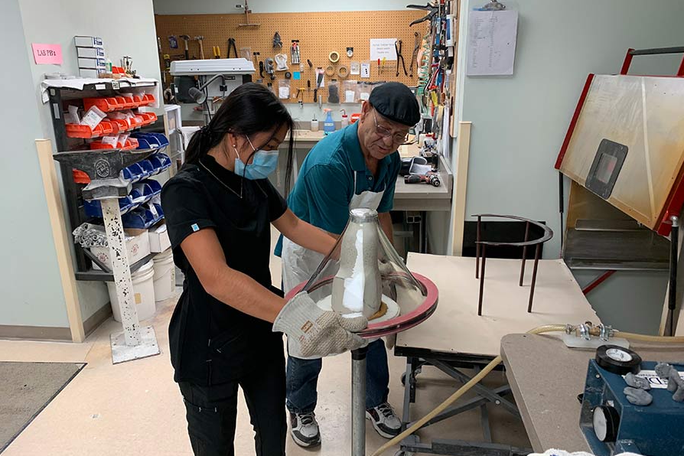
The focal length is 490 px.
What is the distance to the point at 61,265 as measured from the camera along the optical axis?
255 centimetres

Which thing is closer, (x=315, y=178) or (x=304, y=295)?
(x=304, y=295)

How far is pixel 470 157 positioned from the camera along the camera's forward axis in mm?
2083

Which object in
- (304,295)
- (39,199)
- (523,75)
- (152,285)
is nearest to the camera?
(304,295)

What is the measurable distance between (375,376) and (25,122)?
6.63ft

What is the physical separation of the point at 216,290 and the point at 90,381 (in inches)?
66.8

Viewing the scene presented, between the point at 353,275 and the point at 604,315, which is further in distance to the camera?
the point at 604,315

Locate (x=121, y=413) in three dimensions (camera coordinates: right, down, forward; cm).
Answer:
(-98, 82, 215)

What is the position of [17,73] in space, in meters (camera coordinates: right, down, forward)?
(-1.50, -0.72, 2.26)

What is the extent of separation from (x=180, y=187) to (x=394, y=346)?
0.79 metres

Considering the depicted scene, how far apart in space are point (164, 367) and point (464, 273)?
1.59 m

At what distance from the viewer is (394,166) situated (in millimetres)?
1896

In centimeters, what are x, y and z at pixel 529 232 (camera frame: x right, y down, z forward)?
(82, 2, 213)

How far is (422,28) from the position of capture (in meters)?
4.72

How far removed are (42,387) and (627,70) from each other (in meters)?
2.91

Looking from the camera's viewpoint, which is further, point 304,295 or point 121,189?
point 121,189

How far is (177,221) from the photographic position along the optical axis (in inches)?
43.9

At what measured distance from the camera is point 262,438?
4.71ft

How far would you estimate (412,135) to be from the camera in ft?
14.4

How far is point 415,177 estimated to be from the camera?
263cm

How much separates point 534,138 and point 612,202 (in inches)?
20.4

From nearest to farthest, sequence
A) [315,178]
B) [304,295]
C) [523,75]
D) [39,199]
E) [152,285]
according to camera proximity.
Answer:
1. [304,295]
2. [315,178]
3. [523,75]
4. [39,199]
5. [152,285]

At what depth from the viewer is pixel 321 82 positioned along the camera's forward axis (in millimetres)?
4942
